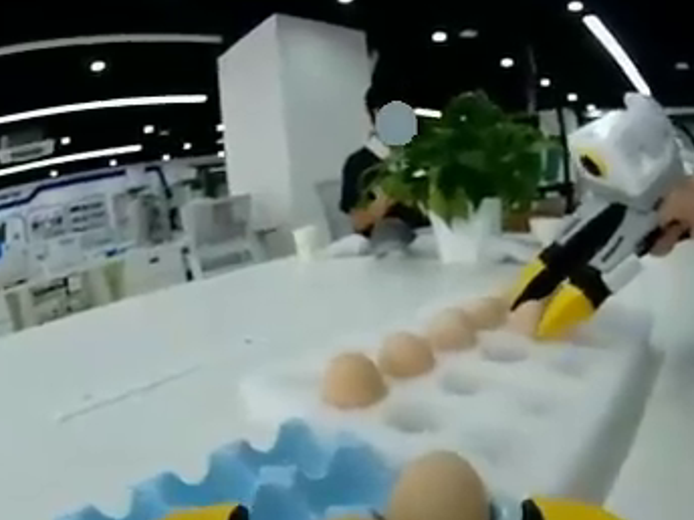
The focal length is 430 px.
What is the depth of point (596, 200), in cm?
32.8
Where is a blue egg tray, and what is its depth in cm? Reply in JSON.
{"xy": [311, 478], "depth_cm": 19.3}
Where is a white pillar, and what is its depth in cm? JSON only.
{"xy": [293, 79], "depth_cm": 312.9}
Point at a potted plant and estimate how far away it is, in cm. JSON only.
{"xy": [469, 170], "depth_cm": 72.0}
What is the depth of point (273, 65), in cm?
306.6
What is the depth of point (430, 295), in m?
0.626
